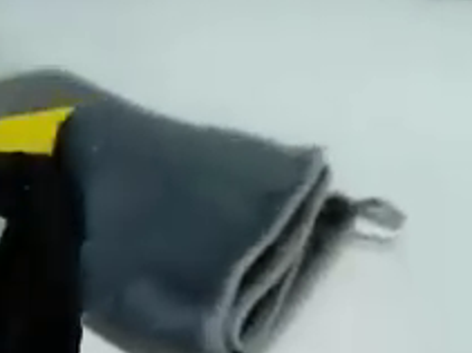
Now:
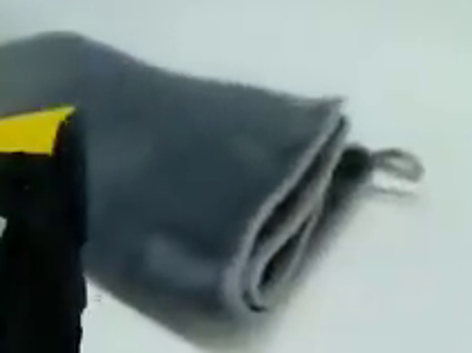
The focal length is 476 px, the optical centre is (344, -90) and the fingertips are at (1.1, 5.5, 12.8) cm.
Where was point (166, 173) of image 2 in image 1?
[152, 215]
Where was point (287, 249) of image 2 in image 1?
[268, 297]
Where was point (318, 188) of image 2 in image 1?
[300, 238]
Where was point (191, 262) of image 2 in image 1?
[174, 306]
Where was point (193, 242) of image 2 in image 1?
[177, 286]
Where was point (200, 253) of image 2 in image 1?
[183, 298]
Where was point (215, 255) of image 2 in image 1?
[198, 300]
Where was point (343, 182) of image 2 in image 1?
[325, 228]
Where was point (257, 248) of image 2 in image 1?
[239, 297]
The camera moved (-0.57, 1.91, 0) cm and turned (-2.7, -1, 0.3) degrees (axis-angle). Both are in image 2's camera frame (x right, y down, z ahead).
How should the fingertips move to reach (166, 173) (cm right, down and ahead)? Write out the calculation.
In image 1: (152, 215)
Lens distortion: too large to triangulate
Estimated depth ~ 23.0 cm
Right of the camera ~ -10.3 cm
Down from the camera ~ 15.2 cm
From the fingertips = (right, down, depth) - fingertips = (-10.3, 15.2, 23.0) - (1.1, 5.5, 12.8) = (-11.4, 9.7, 10.2) cm
Is that point where the fingertips would close? no
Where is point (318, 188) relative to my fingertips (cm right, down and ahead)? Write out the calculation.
In image 1: (300, 238)
Lens distortion: too large to triangulate
Estimated depth ~ 24.2 cm
Right of the camera ~ -1.5 cm
Down from the camera ~ 16.2 cm
From the fingertips = (right, down, depth) - fingertips = (-1.5, 16.2, 24.2) - (1.1, 5.5, 12.8) = (-2.6, 10.7, 11.4) cm
Is that point where the fingertips would close? no
